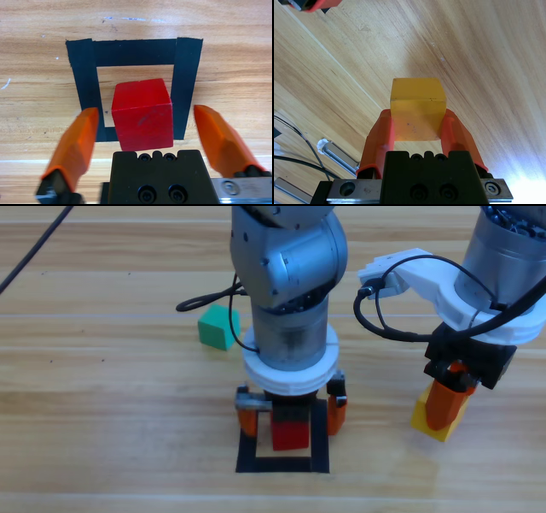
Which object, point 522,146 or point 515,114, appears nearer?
point 515,114

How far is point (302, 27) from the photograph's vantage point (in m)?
0.174

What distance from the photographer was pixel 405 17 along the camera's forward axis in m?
0.159

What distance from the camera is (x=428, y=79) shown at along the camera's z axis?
5.50 inches

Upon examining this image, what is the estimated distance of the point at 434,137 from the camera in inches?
5.52

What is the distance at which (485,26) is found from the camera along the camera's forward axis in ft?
0.512

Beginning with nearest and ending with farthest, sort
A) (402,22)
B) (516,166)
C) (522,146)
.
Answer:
(402,22)
(522,146)
(516,166)

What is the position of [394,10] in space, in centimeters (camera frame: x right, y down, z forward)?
(-1.5, -9.0, 15.7)

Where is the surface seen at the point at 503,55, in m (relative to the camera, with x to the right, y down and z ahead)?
(0.096, -0.051, 0.169)

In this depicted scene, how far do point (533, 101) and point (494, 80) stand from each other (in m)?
0.057

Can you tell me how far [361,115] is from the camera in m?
0.233

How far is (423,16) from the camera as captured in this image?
0.157m

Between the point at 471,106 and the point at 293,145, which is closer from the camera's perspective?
the point at 471,106

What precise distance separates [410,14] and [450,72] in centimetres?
7.3

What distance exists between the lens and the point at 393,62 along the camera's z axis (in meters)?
0.185

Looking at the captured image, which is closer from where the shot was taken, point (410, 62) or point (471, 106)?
point (410, 62)

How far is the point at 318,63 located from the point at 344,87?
0.128ft

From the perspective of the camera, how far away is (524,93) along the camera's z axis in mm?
190

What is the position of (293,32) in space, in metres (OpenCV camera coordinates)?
(-0.127, -0.079, 0.178)

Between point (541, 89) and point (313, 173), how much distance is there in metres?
0.399

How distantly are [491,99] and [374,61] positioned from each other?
0.143 meters

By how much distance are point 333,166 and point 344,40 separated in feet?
0.769

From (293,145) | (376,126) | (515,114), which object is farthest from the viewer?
(293,145)
